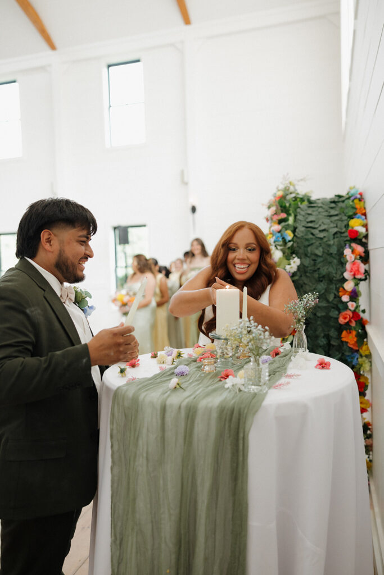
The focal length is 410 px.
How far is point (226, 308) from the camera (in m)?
1.758
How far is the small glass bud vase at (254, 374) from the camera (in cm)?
140.1
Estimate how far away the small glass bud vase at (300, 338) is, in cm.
196.4
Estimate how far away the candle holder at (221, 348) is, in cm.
181.9
